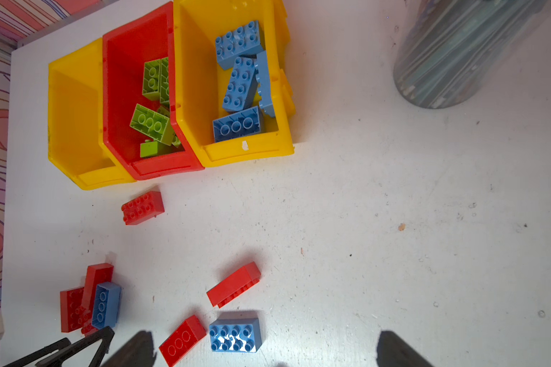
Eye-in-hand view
Does the red lego at pixel x=190, y=332 lie within pixel columns 0 to width / 2? Format: JSON

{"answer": "yes"}

Which image half, right or left, should the arm drop a lid in so it is on the other side from the red lego at pixel x=190, y=332? Format: JSON

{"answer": "right"}

